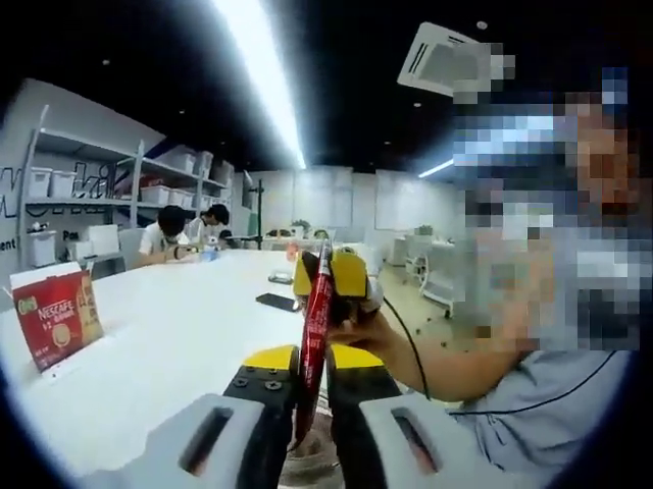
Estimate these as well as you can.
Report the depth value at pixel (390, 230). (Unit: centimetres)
Roughly 488.3 centimetres from the viewpoint.
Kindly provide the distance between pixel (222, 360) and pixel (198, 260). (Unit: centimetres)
Somewhere around 120.0 centimetres.
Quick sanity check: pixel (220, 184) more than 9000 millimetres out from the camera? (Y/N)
N.
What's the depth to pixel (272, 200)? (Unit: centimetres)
Maybe 516.6 centimetres.
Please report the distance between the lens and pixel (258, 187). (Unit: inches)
That's 86.0 inches.
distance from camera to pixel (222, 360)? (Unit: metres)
I'd say 0.352 metres.
